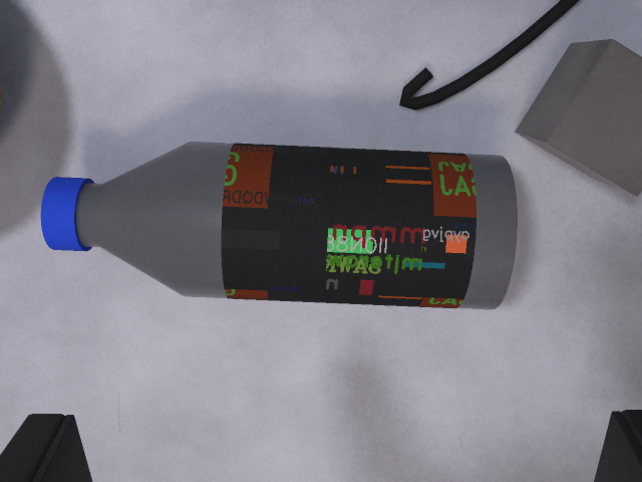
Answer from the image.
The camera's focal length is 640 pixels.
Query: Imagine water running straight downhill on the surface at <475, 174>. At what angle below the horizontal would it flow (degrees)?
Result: 57
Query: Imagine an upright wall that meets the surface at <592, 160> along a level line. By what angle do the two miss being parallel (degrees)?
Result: 89
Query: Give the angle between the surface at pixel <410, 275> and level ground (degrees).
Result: 19
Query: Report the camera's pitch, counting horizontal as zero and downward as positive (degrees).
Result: 75
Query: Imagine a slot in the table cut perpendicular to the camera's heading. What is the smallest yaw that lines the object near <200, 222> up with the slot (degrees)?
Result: 3
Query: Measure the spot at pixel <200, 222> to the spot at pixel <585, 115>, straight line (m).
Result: 0.149
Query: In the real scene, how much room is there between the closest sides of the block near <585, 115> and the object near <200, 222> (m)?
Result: 0.015
